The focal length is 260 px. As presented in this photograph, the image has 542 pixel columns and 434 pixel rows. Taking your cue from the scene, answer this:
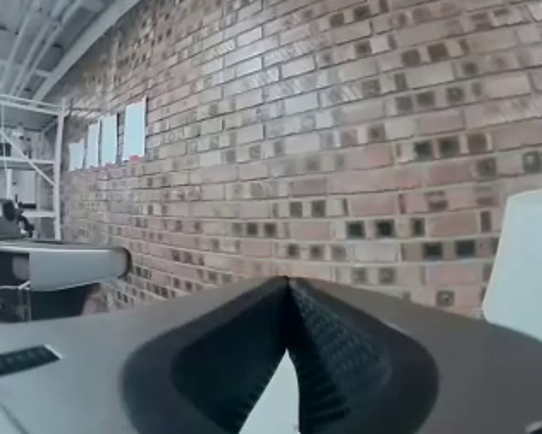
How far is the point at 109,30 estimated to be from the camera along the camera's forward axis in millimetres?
1342

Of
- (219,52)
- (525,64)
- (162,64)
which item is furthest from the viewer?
(162,64)

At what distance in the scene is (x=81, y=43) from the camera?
5.427 feet

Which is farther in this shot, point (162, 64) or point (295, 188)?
point (162, 64)

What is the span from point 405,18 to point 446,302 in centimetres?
71.6

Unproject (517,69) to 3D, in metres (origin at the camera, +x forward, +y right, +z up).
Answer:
(0.373, 0.558, 0.289)

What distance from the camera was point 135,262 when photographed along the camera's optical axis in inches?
48.14

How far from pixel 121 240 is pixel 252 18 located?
1206mm

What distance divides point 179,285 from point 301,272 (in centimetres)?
54.8

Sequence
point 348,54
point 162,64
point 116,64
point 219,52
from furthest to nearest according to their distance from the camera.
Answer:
point 116,64 > point 162,64 > point 219,52 > point 348,54

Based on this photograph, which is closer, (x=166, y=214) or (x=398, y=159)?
(x=398, y=159)

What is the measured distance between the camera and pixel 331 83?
61.9 centimetres

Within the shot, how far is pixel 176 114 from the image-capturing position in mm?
963

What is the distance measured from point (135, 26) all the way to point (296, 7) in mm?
1106

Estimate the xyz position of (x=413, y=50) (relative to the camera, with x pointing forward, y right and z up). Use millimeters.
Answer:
(490, 355, 389)

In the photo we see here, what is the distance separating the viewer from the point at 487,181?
1.527 ft

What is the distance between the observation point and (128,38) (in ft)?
3.879

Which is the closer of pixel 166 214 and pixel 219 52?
pixel 219 52

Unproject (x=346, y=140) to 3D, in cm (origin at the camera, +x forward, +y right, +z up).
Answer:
(62.5, 19.4, 19.0)

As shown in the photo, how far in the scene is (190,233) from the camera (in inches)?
38.32

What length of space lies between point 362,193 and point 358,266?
0.185 metres

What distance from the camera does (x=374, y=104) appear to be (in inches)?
22.43

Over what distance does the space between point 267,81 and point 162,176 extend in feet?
1.959
